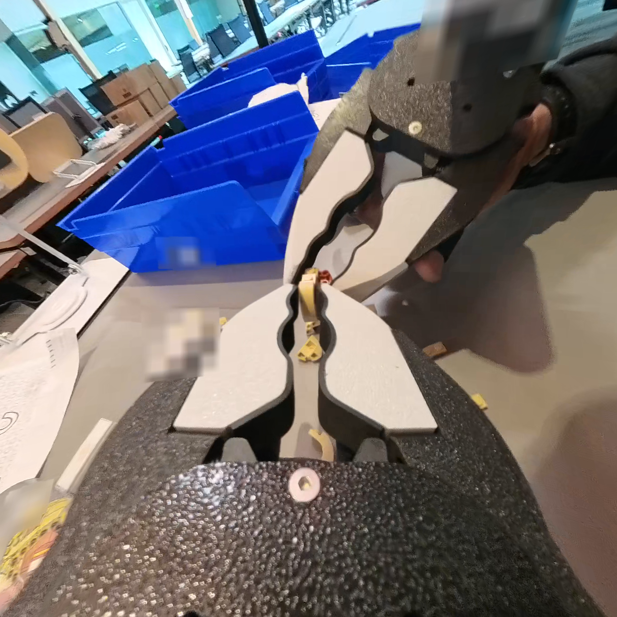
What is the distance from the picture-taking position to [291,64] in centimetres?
60.1

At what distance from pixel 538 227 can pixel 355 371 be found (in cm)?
23.8

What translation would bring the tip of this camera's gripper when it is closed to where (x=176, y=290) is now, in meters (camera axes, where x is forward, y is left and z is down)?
(0.194, 0.171, -0.013)

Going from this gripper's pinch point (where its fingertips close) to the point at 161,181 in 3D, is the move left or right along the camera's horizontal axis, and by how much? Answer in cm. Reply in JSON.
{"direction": "left", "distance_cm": 25.3}

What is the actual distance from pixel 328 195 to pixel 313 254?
33 mm

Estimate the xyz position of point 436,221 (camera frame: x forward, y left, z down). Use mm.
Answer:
(126, -62, -42)

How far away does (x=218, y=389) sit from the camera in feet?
0.236

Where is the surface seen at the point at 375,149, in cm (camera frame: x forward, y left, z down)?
(14.7, -3.8, -9.0)

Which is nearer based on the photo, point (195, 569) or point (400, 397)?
point (195, 569)

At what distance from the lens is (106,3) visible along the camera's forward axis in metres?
4.449

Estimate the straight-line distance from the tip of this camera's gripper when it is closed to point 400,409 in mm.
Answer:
88

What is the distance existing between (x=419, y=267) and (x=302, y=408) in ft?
0.411

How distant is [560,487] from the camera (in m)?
0.124

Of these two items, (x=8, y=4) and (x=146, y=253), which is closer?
(x=146, y=253)

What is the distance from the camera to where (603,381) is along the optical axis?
142 mm

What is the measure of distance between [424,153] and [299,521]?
156mm

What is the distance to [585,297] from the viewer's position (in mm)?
170

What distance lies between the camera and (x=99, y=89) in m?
2.118

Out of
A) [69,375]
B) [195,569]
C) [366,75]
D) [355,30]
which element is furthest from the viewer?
[355,30]

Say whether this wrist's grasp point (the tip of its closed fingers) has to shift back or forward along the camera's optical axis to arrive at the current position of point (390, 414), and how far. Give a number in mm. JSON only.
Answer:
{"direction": "back", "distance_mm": 77}

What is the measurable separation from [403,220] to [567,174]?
0.205 m

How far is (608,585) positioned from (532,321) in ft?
0.417

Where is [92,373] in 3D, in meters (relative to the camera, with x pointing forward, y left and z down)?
(0.292, 0.244, 0.073)

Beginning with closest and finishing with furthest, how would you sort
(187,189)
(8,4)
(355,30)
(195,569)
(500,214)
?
(195,569)
(500,214)
(187,189)
(355,30)
(8,4)

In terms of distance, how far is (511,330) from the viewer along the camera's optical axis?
0.569ft

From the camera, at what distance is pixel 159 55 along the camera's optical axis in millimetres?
4894
